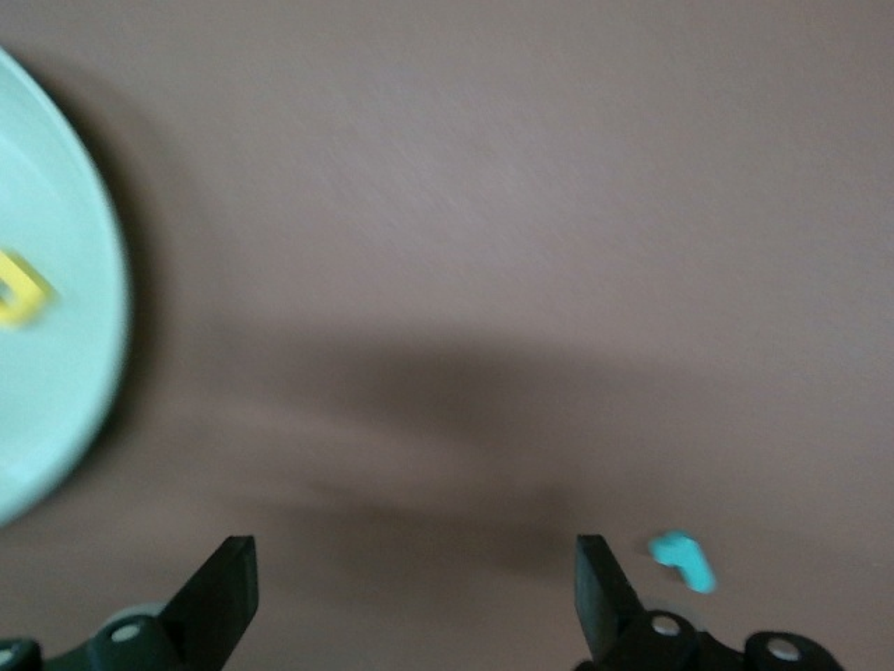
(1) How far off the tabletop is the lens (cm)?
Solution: 21.5 cm.
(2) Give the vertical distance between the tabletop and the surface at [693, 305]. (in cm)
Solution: 0.0 cm.
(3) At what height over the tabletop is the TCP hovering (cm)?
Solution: 5.9 cm.
